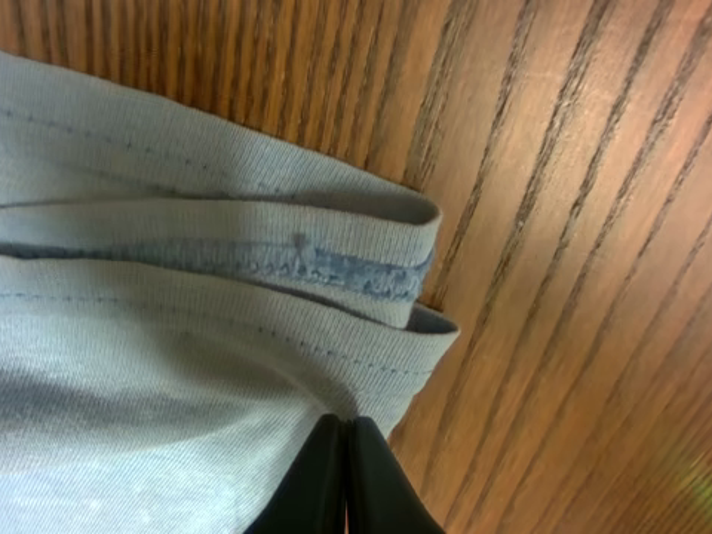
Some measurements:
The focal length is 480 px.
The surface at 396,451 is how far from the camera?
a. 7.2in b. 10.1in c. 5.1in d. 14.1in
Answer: c
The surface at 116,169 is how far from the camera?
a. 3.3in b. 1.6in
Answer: a
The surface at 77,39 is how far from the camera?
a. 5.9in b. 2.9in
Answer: b
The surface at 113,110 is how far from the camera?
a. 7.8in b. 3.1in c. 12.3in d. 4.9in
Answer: b
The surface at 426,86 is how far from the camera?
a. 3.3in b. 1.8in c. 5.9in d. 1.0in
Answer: a
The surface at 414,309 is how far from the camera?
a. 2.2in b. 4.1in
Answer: b
